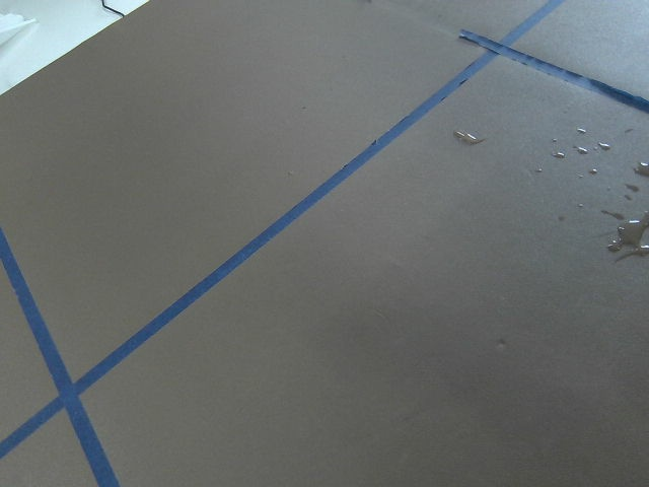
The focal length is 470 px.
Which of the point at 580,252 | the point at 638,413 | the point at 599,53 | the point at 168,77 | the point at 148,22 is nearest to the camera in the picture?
the point at 638,413

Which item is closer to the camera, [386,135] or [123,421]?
[123,421]

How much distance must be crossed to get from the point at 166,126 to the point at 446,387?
12.88 inches

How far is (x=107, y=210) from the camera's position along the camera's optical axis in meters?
0.381

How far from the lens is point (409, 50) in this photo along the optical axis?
40.6 cm

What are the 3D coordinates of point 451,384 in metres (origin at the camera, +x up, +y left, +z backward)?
(-0.072, -0.066, -0.247)

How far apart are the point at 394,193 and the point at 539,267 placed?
10.4cm

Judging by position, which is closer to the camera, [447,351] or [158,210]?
[447,351]

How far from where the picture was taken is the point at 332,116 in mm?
382

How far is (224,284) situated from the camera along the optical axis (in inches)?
12.42

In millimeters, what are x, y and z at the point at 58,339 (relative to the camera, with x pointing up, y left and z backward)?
(-64, 182, -321)

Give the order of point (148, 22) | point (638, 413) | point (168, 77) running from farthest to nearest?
point (148, 22), point (168, 77), point (638, 413)

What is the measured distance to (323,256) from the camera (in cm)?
31.0

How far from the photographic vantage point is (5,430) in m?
0.292

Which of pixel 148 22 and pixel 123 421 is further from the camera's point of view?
pixel 148 22

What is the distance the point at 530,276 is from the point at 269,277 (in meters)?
0.160

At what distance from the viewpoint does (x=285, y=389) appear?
26.6 cm

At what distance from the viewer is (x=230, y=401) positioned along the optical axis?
0.885 feet

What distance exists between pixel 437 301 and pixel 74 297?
0.254m

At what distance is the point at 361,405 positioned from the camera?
0.252 m

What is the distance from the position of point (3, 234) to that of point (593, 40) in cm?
50.1

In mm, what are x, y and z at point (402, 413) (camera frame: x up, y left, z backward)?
(-87, -40, -245)
